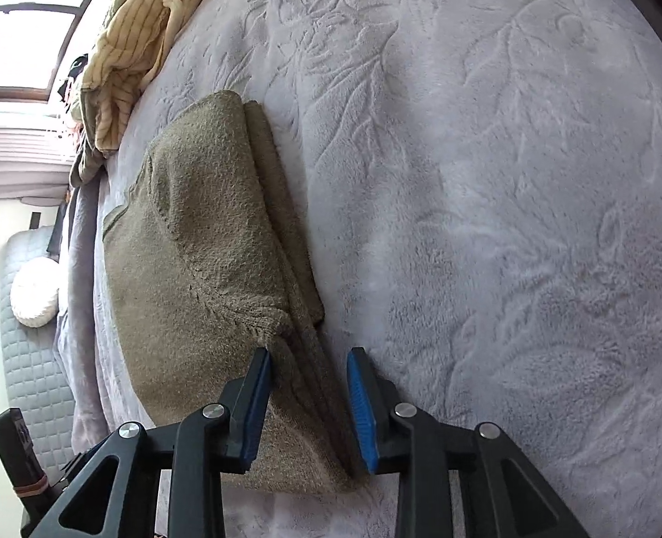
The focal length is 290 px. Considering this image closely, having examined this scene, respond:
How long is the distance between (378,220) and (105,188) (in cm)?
65.0

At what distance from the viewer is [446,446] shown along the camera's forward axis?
64 mm

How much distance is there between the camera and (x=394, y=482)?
0.10 metres

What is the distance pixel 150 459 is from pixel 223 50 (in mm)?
280

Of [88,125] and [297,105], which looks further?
[88,125]

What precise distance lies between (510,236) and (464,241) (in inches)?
0.69

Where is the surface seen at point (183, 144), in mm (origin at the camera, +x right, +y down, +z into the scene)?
(-93, -82, 154)

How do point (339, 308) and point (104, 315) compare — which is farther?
point (104, 315)

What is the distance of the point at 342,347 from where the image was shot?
0.405 feet

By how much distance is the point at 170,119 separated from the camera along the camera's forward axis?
0.23 metres

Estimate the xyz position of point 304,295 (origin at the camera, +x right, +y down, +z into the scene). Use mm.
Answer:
(-12, 12, 130)

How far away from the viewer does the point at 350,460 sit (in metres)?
0.11

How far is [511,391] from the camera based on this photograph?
0.08 metres

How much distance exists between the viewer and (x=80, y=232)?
50.6cm

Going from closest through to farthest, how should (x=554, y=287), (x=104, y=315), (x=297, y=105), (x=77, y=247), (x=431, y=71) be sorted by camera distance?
1. (x=554, y=287)
2. (x=431, y=71)
3. (x=297, y=105)
4. (x=104, y=315)
5. (x=77, y=247)

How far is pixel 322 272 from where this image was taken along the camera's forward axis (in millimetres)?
131
